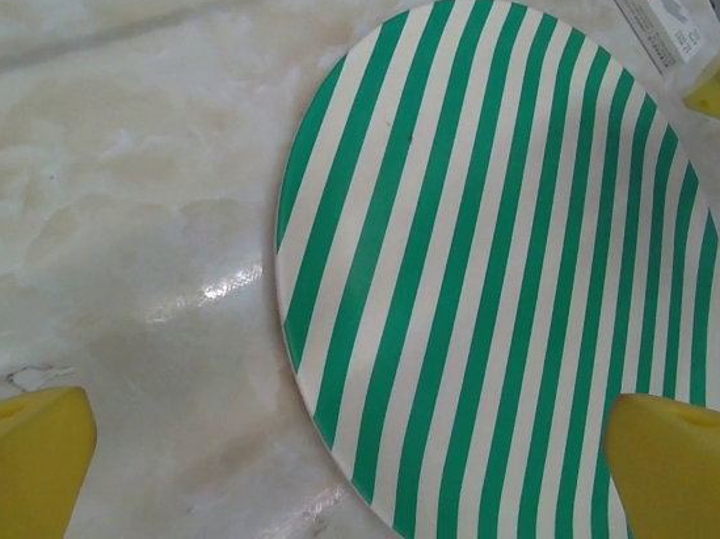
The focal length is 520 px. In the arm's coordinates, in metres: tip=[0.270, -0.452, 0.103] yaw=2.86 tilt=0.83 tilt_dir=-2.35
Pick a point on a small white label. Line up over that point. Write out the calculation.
Small white label: pixel (662, 20)
Going straight down, the gripper lands at: (229, 390)
Error right in the picture ≈ 0.232 m
Error up in the picture ≈ 0.200 m
Picture right, in the arm's axes = (cos(yaw), sin(yaw)) = (cos(2.86), sin(2.86)) = (-0.961, 0.278)
Picture up, in the arm's axes = (-sin(yaw), cos(yaw)) = (-0.278, -0.961)
Move = error right * picture right + error up * picture up = 0.232 * (-0.961, 0.278) + 0.200 * (-0.278, -0.961) = (-0.279, -0.128) m
Target = tip + move = (0.270, -0.452) + (-0.279, -0.128) = (-0.009, -0.580) m
Length of the move = sqrt((-0.279)^2 + (-0.128)^2) = 0.307 m
Lined up to begin with (within 0.02 m)? 0.307 >= 0.02, so no
